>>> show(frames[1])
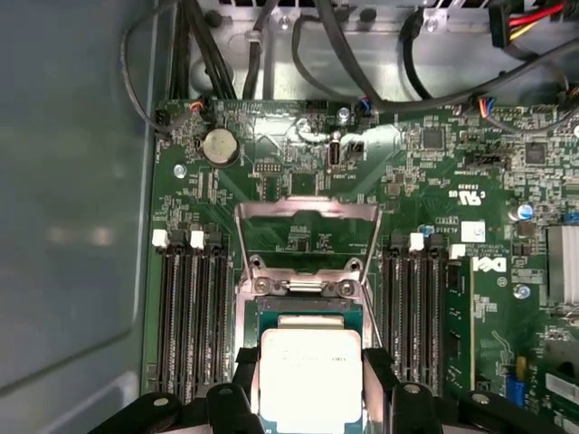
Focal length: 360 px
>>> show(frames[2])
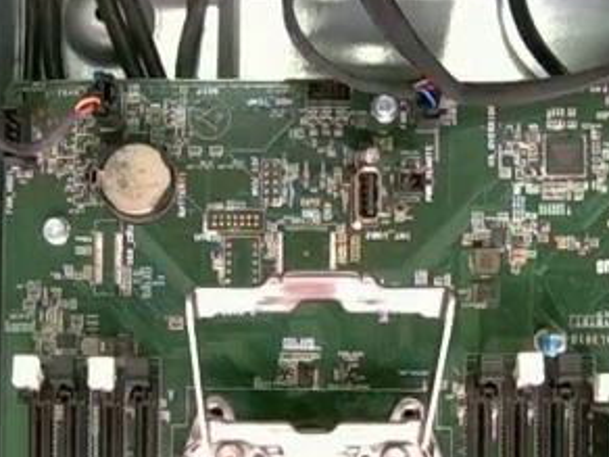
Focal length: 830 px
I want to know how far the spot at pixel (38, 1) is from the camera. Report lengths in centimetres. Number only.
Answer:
25.9
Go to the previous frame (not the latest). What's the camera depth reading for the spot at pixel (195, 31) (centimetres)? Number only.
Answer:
22.4
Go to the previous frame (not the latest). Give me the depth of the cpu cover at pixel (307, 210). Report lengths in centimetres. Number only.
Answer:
20.3
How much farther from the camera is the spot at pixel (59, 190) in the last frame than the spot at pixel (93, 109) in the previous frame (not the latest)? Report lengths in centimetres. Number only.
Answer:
8.7
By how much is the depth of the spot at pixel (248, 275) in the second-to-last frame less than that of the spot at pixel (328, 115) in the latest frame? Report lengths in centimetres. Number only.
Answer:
4.3
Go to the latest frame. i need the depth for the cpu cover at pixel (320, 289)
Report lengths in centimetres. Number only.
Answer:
23.4
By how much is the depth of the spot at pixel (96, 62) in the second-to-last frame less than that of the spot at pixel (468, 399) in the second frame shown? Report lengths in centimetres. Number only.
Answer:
8.0
